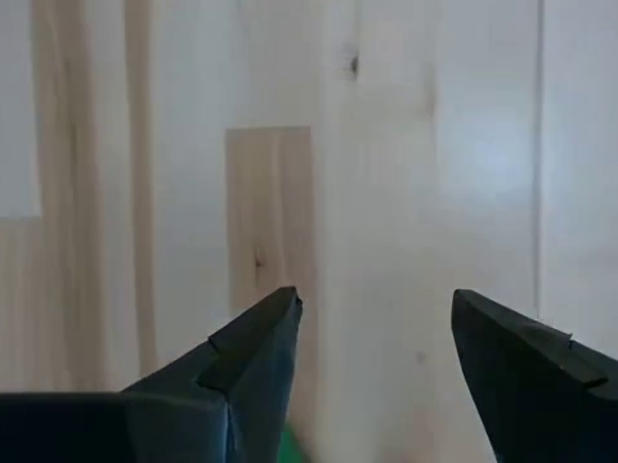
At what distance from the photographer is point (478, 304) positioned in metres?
0.090

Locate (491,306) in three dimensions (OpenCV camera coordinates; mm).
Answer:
(40, 16, 88)

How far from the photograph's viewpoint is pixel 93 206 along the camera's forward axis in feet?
0.645

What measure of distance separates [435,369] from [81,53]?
21.2cm

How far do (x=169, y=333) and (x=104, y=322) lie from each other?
0.031 metres

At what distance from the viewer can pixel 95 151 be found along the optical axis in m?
0.195

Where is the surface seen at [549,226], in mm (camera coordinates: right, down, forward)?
(102, -2, 170)

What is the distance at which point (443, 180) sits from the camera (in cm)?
17.5

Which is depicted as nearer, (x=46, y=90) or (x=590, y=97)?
(x=590, y=97)

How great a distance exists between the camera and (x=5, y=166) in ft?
0.660

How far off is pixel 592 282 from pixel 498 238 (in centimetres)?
4.4

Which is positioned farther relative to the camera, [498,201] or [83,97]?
[83,97]

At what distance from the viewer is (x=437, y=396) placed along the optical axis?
0.179 meters

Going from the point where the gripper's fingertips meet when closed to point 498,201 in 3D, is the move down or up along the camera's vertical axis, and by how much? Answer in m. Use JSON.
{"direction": "up", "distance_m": 0.032}

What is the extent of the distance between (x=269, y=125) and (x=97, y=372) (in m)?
0.140

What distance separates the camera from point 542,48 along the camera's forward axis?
167 mm

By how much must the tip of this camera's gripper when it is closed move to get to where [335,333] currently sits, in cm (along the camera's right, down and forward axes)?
(-0.6, 2.6, 7.6)

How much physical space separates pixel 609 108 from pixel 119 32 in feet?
0.705

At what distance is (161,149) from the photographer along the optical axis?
0.627ft

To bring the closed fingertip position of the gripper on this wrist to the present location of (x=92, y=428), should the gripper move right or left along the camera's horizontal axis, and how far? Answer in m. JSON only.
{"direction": "left", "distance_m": 0.037}

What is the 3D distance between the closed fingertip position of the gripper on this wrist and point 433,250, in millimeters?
79

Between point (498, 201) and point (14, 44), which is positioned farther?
point (14, 44)

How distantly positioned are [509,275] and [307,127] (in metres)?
0.108

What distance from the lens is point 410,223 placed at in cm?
17.8

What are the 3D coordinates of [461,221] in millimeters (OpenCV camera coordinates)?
(66, -4, 175)
